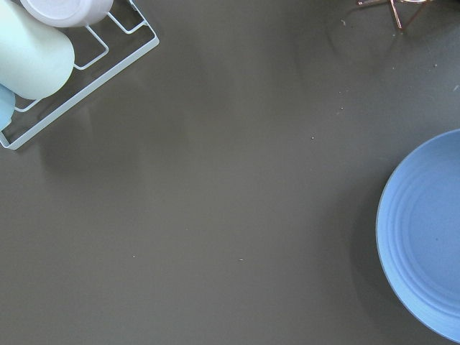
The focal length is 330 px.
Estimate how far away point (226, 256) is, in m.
0.380
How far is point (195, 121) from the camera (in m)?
0.399
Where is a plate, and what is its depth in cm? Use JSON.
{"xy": [425, 238], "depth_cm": 36.6}
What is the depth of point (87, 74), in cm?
41.2
